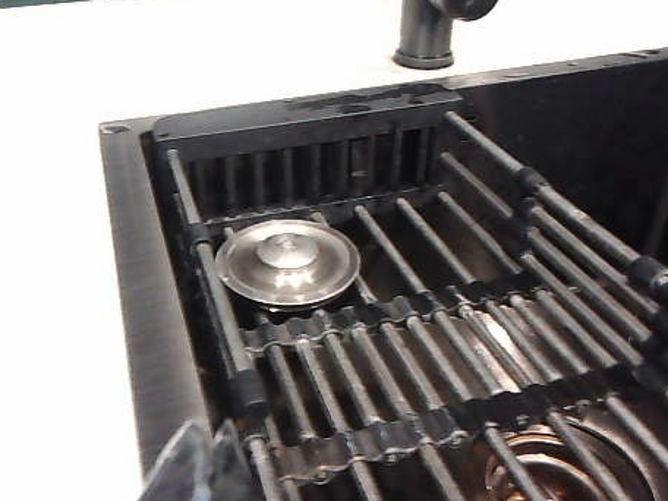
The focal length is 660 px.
For the fingertips to be even with the round shiny drain near x=289, y=262, the arm must advance 9.9 in.
With the gripper as reference, the round shiny drain near x=289, y=262 sits to the right.
